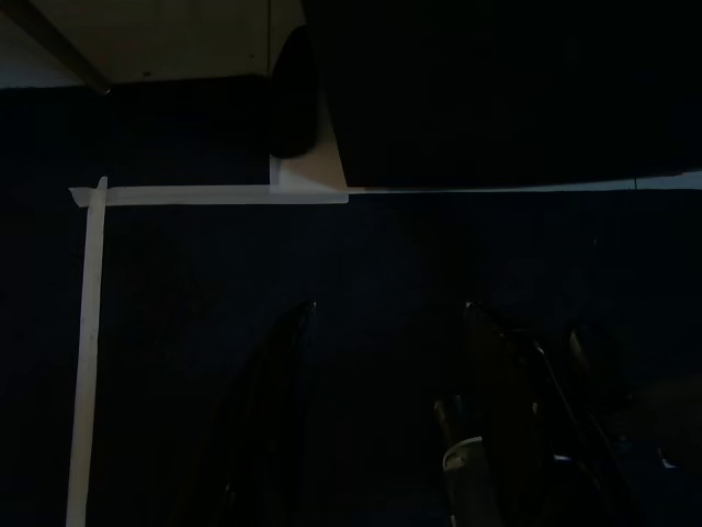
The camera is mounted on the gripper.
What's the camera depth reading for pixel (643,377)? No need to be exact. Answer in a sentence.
Its depth is about 0.63m.
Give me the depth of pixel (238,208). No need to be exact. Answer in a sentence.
It's 0.68m away.
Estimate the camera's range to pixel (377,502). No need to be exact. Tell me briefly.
Maybe 0.62m.
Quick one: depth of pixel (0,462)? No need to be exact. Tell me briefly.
Roughly 0.65m from the viewpoint.
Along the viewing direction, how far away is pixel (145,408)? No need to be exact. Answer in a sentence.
It's about 0.65m away.
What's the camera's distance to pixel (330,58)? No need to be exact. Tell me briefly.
Around 0.34m.
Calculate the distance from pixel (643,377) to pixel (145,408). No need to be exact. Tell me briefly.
Roughly 0.72m in a straight line.
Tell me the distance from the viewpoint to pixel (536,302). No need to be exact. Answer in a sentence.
Its depth is about 0.65m.
